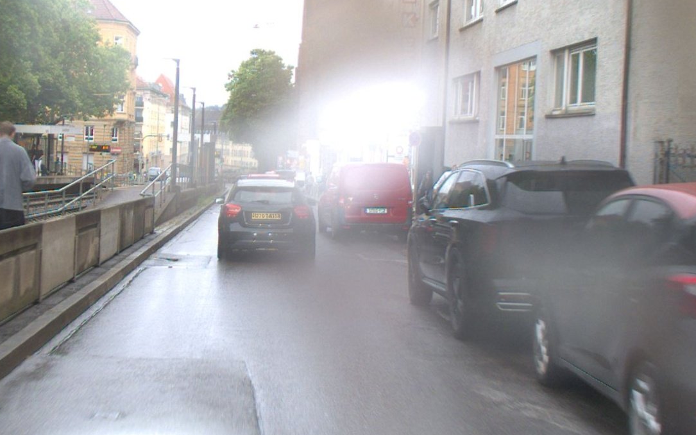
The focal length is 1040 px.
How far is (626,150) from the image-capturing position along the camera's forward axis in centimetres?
1833

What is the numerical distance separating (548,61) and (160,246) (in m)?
9.72

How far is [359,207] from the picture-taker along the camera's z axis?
24624mm

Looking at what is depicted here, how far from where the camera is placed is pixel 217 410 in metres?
7.21

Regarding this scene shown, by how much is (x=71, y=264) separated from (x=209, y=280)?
3.48 meters

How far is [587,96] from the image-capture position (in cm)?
2199

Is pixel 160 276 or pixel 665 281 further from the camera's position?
pixel 160 276

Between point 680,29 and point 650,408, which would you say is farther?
point 680,29

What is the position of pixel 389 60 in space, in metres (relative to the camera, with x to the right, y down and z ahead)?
(1.90, -6.96, 48.24)

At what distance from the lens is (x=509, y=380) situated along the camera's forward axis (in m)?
9.17

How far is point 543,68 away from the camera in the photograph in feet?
78.6

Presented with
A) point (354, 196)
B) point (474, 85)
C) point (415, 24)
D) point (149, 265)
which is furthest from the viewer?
point (415, 24)

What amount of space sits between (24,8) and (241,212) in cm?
3390

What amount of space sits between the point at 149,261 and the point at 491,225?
9.56 meters

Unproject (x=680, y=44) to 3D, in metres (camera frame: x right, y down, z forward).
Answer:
(5.69, -2.84, 18.21)

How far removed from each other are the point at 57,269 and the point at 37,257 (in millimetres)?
1082

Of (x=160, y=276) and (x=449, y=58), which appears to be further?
(x=449, y=58)

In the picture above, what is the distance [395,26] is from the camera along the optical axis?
4645 cm

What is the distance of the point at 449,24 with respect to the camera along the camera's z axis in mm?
35236

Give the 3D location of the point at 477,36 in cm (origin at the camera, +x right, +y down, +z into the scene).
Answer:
(385, -516, 3113)

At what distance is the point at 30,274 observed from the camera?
9.74 metres

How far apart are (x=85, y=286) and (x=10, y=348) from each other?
13.8 ft

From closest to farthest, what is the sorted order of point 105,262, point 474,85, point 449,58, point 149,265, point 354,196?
1. point 105,262
2. point 149,265
3. point 354,196
4. point 474,85
5. point 449,58
